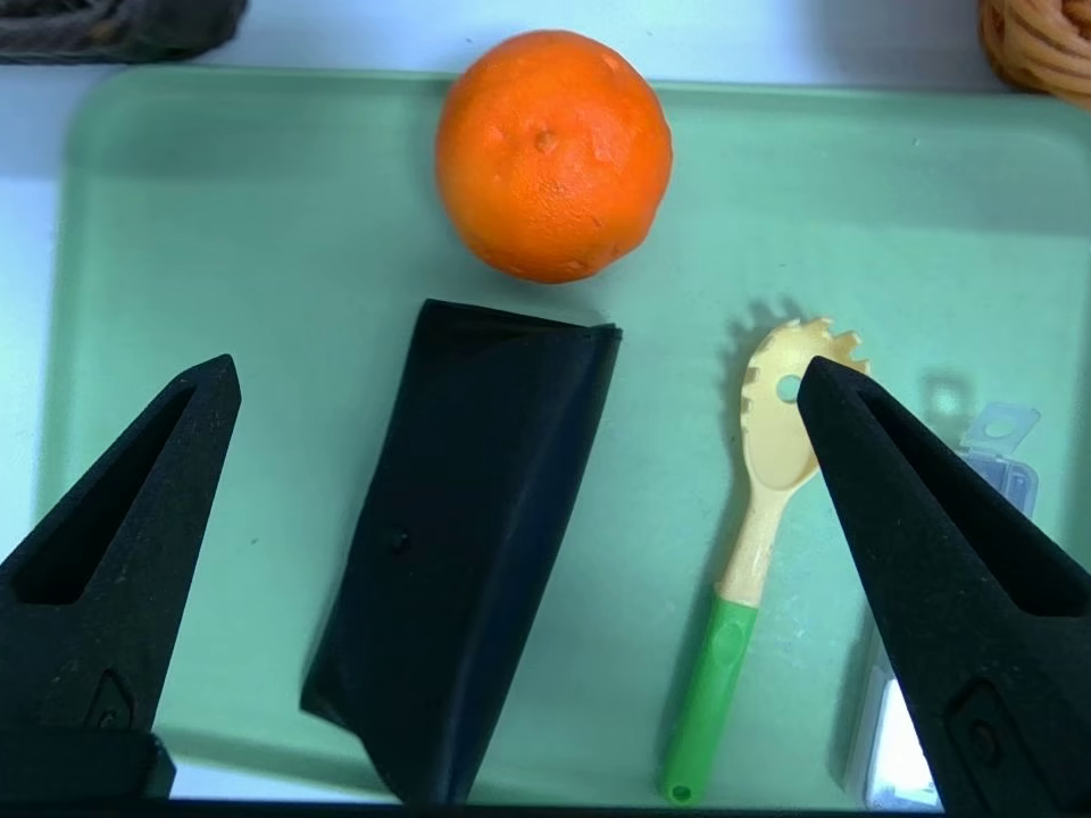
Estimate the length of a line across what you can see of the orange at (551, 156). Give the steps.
Real span ≈ 6.8 cm
Endpoints: (440, 119), (663, 194)
Span in pixels = √((663 − 440)² + (194 − 119)²) = 235 px
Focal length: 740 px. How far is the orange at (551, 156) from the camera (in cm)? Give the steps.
Depth = focal length × real span ÷ span in pixels = 740 × 6.8 ÷ 235 = 21.4 cm
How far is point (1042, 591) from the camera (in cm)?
7.7
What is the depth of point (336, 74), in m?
0.281
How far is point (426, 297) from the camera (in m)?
0.280
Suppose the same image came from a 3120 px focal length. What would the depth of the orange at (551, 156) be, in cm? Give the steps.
Depth = focal length × real span ÷ span in pixels = 3120 × 6.8 ÷ 235 = 90.3 cm
